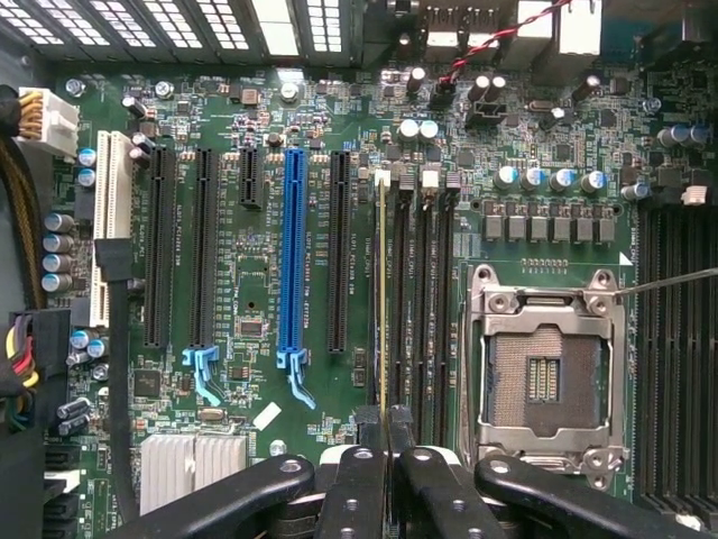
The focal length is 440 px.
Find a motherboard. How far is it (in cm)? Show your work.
Location: (355, 240)
Edge pixels: (52, 302), (632, 297)
Size in pixels = sqrt((632 - 52)^2 + (302 - 297)^2) = 580 px
Physical size: about 26.8 cm
Depth = focal length * physical size / size in pixels = 440 * 26.8 / 580 = 20.3 cm
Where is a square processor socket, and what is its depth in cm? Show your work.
Location: (546, 347)
Edge pixels: (467, 373), (624, 381)
Size in pixels = sqrt((624 - 467)^2 + (381 - 373)^2) = 157 px
Physical size: about 7.3 cm
Depth = focal length * physical size / size in pixels = 440 * 7.3 / 157 = 20.5 cm
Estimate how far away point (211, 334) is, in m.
0.200
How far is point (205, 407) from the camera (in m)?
0.203
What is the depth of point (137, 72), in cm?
20.5
